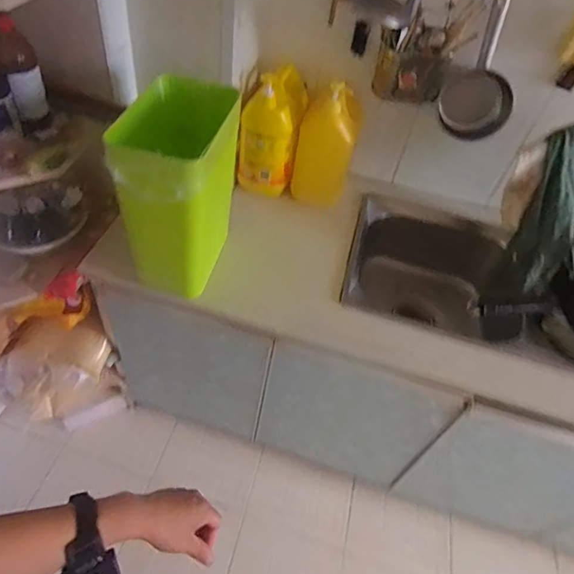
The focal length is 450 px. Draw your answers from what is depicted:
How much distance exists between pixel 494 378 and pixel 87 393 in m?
1.134

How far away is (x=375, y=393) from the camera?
1.041 metres

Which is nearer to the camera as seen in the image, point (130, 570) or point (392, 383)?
point (392, 383)

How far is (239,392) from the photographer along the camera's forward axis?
1250mm

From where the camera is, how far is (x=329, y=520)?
4.581 ft

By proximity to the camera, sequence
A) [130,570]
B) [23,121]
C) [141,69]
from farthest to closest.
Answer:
[130,570]
[141,69]
[23,121]

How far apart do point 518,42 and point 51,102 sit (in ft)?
3.146

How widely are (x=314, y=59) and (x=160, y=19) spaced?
38.5cm

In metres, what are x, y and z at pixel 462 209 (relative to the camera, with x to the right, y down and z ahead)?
(0.475, -0.215, 1.244)

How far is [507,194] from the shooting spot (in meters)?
0.931

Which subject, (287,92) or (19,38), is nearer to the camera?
(19,38)

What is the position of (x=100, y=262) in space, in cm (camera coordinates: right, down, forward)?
(-41.7, -5.7, 97.6)

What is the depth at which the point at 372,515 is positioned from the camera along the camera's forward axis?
55.19 inches

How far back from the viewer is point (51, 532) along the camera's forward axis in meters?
0.467

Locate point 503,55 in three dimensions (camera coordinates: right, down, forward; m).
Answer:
(0.445, -0.478, 0.914)

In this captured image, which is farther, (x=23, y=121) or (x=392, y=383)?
(x=392, y=383)

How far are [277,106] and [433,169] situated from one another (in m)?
0.479

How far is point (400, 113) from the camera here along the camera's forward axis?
108.0 centimetres

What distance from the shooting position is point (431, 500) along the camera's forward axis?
57.83 inches

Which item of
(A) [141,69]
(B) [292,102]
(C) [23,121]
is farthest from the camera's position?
(B) [292,102]

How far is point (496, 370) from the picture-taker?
887 millimetres

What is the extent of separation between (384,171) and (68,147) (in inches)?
31.11

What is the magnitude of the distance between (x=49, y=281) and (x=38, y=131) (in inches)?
13.16
